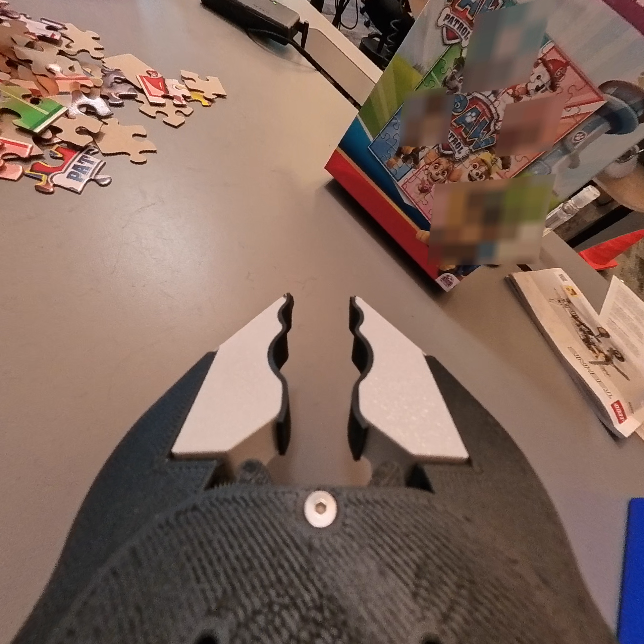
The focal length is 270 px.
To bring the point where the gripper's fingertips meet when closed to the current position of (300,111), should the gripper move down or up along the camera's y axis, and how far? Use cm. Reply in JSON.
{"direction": "up", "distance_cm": 25.2}

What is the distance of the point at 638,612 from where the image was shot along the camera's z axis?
182mm

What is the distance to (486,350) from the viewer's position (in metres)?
0.265

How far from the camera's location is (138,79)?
25.8 cm

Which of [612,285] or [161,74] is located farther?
[612,285]

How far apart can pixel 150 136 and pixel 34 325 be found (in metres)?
0.188

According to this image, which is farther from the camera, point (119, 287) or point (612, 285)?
point (612, 285)

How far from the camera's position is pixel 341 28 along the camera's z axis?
253.0cm

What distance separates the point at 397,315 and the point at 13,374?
0.250m

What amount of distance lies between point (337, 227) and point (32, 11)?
0.348 metres

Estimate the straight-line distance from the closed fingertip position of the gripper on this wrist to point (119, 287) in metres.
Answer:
0.130

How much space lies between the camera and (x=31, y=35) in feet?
0.761

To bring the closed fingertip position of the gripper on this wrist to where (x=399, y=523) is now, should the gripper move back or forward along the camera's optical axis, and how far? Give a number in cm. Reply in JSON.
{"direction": "back", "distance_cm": 10.5}

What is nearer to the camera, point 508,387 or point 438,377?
point 438,377

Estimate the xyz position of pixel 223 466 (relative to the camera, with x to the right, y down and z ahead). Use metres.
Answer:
(-0.023, 0.033, 0.062)

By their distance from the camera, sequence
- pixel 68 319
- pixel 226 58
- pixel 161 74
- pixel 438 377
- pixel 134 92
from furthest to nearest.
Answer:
pixel 226 58, pixel 161 74, pixel 134 92, pixel 68 319, pixel 438 377

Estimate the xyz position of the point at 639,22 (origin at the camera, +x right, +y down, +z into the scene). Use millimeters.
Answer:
(188, -178, 160)

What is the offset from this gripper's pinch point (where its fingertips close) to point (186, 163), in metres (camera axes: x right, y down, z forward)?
(-0.119, -0.125, 0.085)

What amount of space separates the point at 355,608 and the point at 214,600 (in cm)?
2.1

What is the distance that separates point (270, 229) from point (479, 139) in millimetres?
182

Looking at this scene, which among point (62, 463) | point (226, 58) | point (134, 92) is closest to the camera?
point (62, 463)

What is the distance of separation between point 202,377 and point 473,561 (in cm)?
7.6

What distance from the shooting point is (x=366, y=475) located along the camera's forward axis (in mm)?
172

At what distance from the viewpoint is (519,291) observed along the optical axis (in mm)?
326

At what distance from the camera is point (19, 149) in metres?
0.185

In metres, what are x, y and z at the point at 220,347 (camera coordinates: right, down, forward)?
(-0.036, 0.009, 0.095)

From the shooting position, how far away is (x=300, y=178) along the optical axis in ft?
0.928
